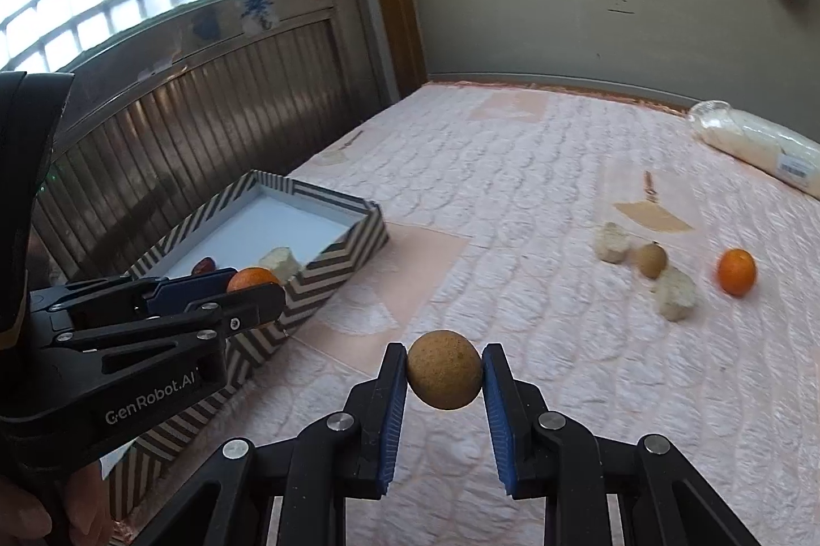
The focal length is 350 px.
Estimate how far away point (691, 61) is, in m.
0.461
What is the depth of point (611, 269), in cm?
22.7
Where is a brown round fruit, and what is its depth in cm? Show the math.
Location: (442, 361)
Edge pixels: (444, 330), (444, 409)
Apparent size = 409 - 330 = 79 px
True size ~ 2.6 cm
Depth = focal length * true size / apparent size = 350 * 2.6 / 79 = 11.5 cm
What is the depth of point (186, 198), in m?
0.420
